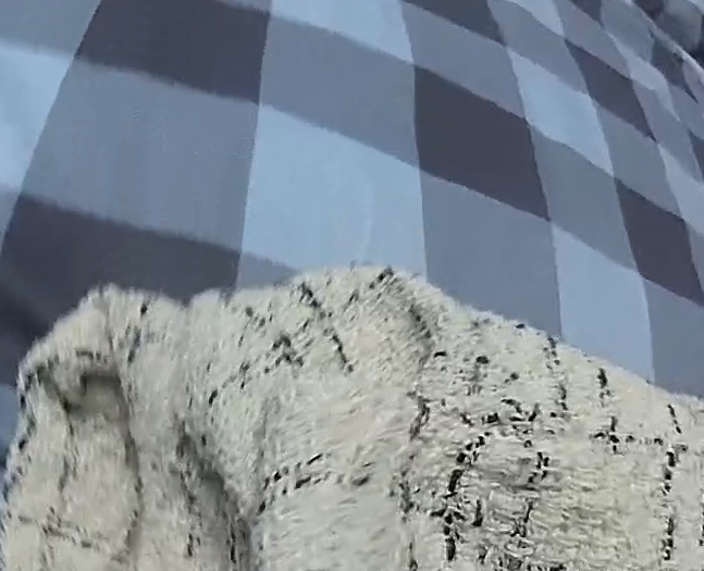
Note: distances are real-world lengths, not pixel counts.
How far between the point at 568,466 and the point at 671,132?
1.660 feet

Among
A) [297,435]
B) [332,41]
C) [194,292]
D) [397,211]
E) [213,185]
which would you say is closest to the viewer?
[297,435]

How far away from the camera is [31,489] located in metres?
0.135

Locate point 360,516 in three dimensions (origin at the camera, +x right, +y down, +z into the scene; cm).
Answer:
(0.2, 4.0, 11.3)

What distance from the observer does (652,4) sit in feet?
2.310

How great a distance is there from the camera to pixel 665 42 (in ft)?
2.206

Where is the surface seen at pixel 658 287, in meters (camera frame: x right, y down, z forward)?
(0.189, -0.007, 0.382)

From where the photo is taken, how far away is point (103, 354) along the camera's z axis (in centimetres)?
15.5

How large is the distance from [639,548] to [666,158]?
44.2 cm

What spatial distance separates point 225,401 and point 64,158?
13.3cm

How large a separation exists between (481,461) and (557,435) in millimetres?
19

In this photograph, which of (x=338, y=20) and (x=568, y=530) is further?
(x=338, y=20)

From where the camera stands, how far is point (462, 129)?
345mm

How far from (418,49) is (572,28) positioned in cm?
22.9

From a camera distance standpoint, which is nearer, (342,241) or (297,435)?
(297,435)

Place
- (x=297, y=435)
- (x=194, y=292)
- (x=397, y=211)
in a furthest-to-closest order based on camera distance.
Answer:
(x=397, y=211)
(x=194, y=292)
(x=297, y=435)

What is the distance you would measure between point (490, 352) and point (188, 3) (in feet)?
0.781

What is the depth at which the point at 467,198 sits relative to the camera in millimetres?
315

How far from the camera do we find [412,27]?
0.380m

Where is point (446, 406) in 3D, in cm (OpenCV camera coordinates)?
(1.9, 2.3, 12.8)

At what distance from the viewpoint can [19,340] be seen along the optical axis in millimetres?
172

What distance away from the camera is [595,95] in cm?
47.0

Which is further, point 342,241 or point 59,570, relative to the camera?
point 342,241
